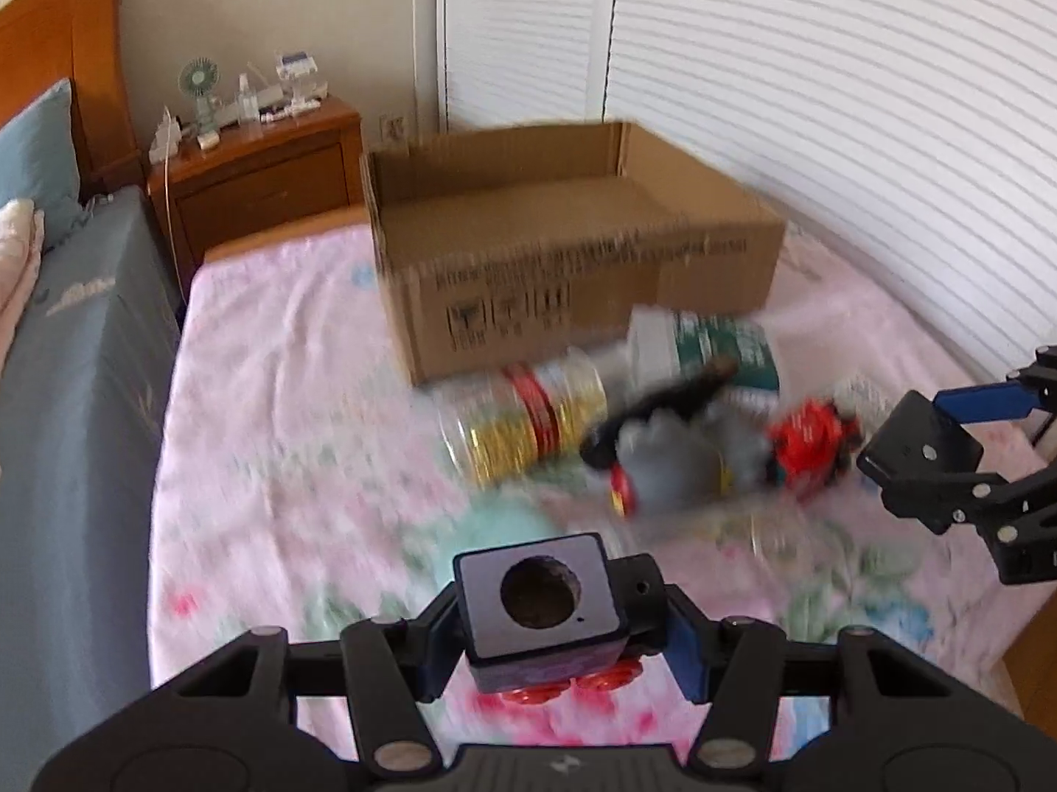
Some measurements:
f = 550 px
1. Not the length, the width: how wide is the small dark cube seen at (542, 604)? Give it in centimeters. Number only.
3.3
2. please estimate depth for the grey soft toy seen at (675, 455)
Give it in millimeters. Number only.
222
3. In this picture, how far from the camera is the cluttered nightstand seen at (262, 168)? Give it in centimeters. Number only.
86.7
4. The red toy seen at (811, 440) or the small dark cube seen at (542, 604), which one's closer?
small dark cube
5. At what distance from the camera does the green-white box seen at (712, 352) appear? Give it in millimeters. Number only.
272
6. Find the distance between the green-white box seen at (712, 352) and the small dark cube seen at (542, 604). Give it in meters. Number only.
0.193
